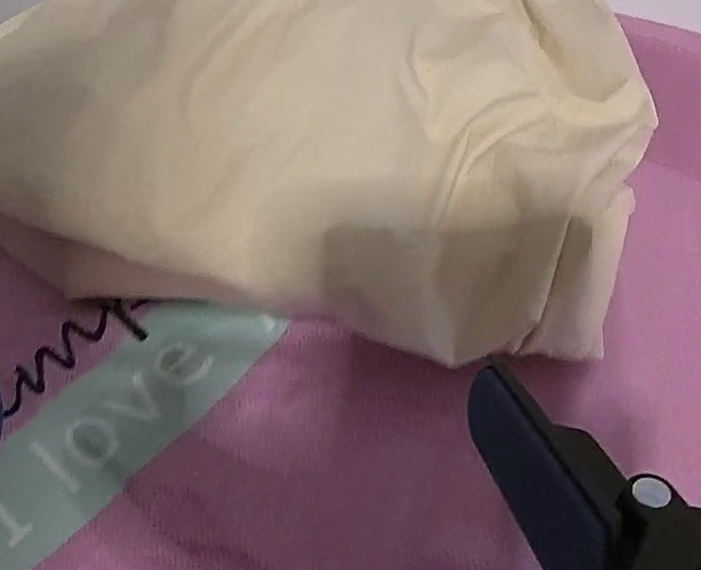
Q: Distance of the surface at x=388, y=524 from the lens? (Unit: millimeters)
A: 148 millimeters
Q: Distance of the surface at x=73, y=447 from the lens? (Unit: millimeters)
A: 169 millimeters
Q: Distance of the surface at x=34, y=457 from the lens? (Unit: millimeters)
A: 167 millimeters
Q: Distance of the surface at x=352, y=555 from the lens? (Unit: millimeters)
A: 143 millimeters
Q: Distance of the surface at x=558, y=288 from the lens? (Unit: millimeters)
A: 144 millimeters
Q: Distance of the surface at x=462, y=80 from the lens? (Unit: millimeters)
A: 175 millimeters
